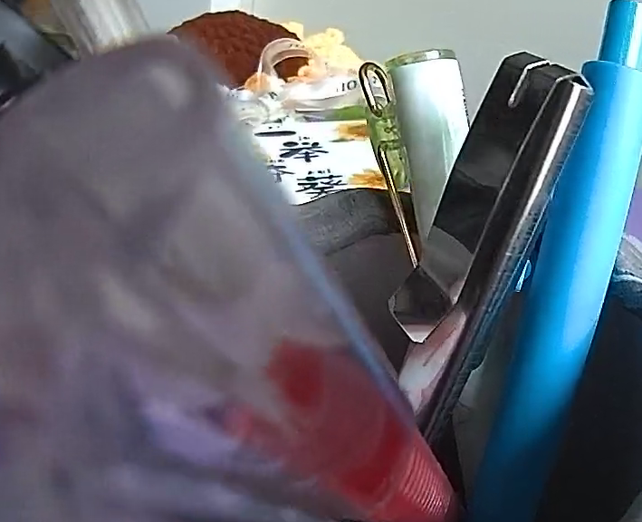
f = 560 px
<question>distance from camera to the spot at (416, 37) (millimeters)? Reply in plain English.</question>
<answer>The distance between the lens and the spot at (416, 37) is 642 millimetres.</answer>
<question>What's the distance to the spot at (627, 132) from the camera position (millimeters)? Reply in plain English.</question>
<answer>Relative to the camera, the spot at (627, 132) sits at a depth of 76 millimetres.</answer>
<question>Estimate, in the real 3D scene, the distance from the spot at (345, 149) to the spot at (416, 37). Report lengths in millimeters. Reply in plain English.</question>
<answer>The direct distance between the spot at (345, 149) and the spot at (416, 37) works out to 421 millimetres.</answer>
<question>I'd like the distance from the camera to the spot at (345, 149). Report lengths in millimeters. Reply in plain English.</question>
<answer>The camera's distance to the spot at (345, 149) comes out to 293 millimetres.</answer>
<question>How far is the spot at (627, 132) away from the spot at (233, 67) (millimeters)? Reply in plain English.</question>
<answer>The spot at (627, 132) and the spot at (233, 67) sit about 319 millimetres from each other.</answer>
<question>The spot at (233, 67) and the spot at (531, 40): which one is nearer to the camera? Reply in plain English.</question>
<answer>Of the spot at (233, 67) and the spot at (531, 40), nearest the camera position is the spot at (233, 67).</answer>
